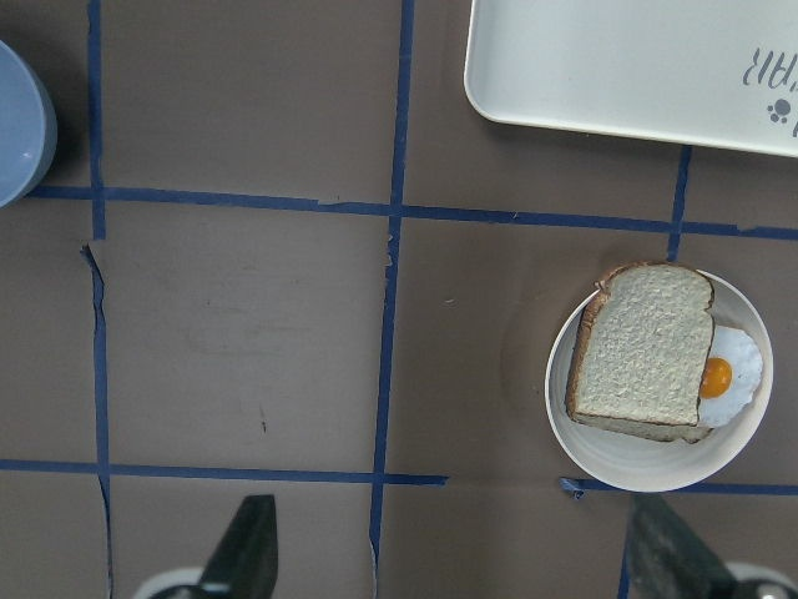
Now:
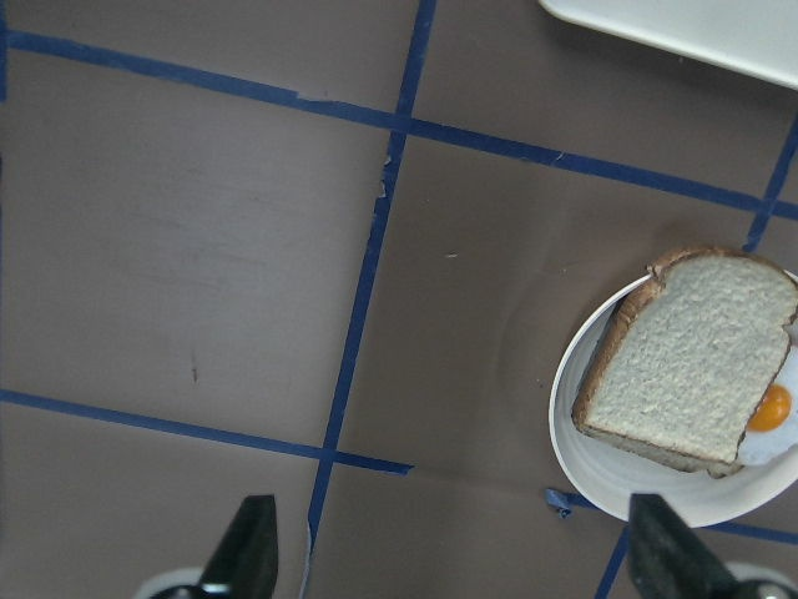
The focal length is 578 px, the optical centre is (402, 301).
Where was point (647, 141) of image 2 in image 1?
[576, 193]
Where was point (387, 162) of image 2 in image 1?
[390, 239]
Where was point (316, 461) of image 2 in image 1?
[369, 485]
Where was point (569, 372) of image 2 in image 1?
[556, 377]
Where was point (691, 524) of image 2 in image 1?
[680, 485]
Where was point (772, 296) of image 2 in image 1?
[691, 289]
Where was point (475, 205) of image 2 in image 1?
[460, 259]
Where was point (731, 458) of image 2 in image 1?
[694, 420]
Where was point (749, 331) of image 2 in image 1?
[681, 317]
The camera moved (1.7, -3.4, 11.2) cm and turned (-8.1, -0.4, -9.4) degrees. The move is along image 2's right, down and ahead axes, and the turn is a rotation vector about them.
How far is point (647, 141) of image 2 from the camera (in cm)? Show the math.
Match in image 1: (576, 193)
Lens distortion: small
With the camera's turn undone = (576, 193) rotated by (8.1, 0.4, 9.4) degrees = (609, 137)
Disparity in x = 609 - 647 = -38 px
Pixels from centre = 609 - 402 = 207 px
Depth = (focal length * move right - pixels from centre * move ahead) / disparity = (578 * 1.7 - 207 * 11.2) / (-38) = (982.6 - 2318.4) / (-38) = -1335.8 / (-38) = 35.2 cm
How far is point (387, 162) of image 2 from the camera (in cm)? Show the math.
Match in image 1: (390, 239)
Lens distortion: small
With the camera's turn undone = (390, 239) rotated by (8.1, 0.4, 9.4) degrees = (411, 154)
Disparity in x = 411 - 387 = 24 px
Pixels from centre = 411 - 402 = 9 px
Depth = (focal length * move right - pixels from centre * move ahead) / disparity = (578 * 1.7 - 9 * 11.2) / 24 = (982.6 - 100.8) / 24 = 881.8 / 24 = 36.7 cm
